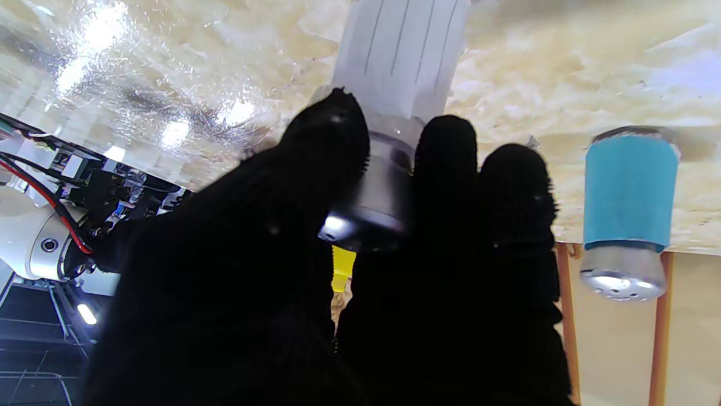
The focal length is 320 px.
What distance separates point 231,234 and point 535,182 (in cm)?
8.7

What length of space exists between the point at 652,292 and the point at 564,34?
5.22 inches

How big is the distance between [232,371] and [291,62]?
201mm

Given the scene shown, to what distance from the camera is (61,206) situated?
295 mm

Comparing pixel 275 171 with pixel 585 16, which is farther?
pixel 585 16

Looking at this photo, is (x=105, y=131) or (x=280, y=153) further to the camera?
(x=105, y=131)

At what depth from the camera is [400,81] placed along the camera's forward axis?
4.84 inches

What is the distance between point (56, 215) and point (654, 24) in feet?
1.46

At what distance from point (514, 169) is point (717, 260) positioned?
1.282 ft

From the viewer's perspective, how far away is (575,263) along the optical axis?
1.299 feet

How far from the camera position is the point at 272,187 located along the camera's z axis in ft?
0.22

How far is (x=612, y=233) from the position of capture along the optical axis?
0.17m

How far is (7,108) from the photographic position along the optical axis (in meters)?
0.57

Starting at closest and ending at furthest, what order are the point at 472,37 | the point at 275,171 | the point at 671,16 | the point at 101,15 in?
the point at 275,171 → the point at 671,16 → the point at 472,37 → the point at 101,15

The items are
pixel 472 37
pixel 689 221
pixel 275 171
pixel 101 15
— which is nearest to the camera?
pixel 275 171

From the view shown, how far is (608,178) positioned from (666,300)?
0.27m

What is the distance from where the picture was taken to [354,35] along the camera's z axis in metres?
0.13

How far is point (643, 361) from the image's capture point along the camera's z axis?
32.0cm

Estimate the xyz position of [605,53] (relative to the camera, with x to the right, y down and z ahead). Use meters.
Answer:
(0.109, -0.066, 0.143)

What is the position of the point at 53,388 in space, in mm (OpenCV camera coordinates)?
(-4290, 2597, 4282)

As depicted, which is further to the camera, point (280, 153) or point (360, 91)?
point (360, 91)

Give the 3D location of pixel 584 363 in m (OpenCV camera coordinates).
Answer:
(0.248, 0.178, 0.346)

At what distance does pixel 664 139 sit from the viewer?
0.17 m
